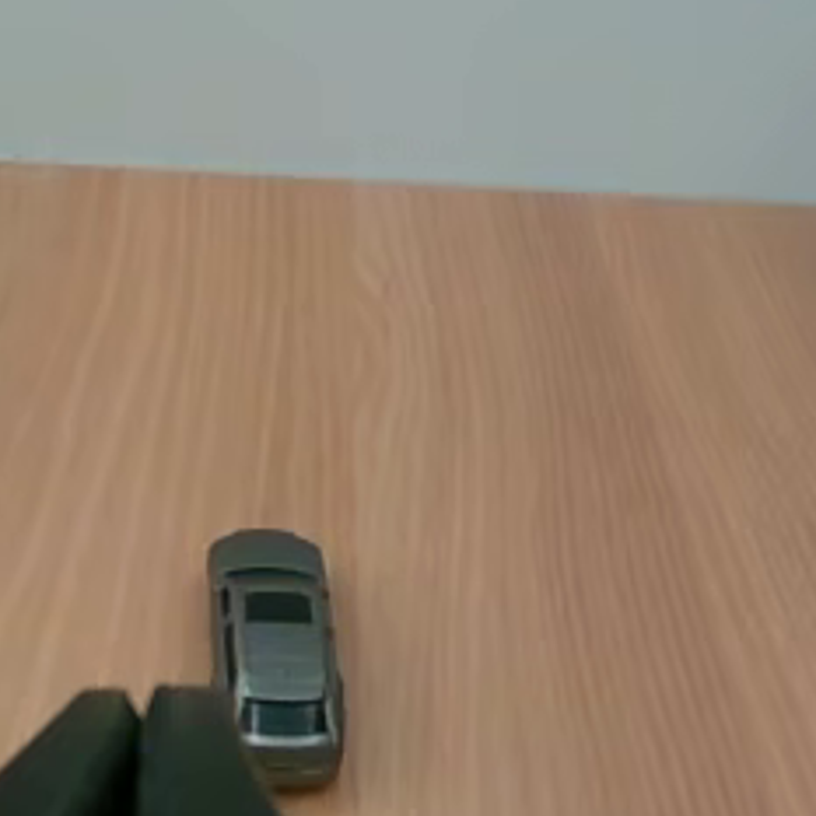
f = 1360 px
From the image, the width of the small grey car is estimated at one inch.
From the viewpoint of this photo, the small grey car is eleven inches away.
